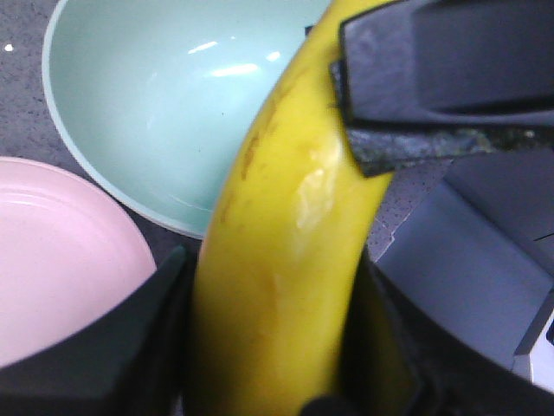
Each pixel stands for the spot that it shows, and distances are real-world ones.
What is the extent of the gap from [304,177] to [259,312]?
1.22 inches

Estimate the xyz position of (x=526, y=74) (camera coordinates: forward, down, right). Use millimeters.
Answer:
(76, -20, 44)

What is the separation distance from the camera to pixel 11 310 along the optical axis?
0.800ft

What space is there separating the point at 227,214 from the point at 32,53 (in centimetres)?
28.8

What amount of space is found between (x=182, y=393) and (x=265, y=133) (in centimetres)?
6.9

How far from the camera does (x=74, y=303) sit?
0.824 ft

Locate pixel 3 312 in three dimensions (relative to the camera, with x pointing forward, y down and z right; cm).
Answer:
(24.3, 7.0, -15.6)

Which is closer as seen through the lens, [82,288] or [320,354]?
[320,354]

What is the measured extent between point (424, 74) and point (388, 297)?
48mm

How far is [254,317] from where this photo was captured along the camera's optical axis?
0.093 m

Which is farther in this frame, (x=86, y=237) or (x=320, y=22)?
(x=86, y=237)

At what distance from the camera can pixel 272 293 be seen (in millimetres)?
92

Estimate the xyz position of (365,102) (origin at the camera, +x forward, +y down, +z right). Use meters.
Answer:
(0.085, -0.017, 0.018)

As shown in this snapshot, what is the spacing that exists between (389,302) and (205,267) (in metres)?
0.043

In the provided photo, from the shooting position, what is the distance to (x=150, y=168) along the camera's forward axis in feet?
0.875

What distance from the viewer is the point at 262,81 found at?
323 millimetres

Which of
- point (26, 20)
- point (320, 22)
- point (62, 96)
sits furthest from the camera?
point (26, 20)

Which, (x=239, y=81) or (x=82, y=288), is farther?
(x=239, y=81)

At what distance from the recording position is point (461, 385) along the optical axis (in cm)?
6.5

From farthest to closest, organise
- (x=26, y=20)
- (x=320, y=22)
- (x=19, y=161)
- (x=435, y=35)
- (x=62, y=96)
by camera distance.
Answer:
1. (x=26, y=20)
2. (x=19, y=161)
3. (x=62, y=96)
4. (x=320, y=22)
5. (x=435, y=35)

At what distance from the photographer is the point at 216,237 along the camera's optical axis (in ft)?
0.326

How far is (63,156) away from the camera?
0.286 metres

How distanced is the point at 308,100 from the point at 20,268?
233 mm
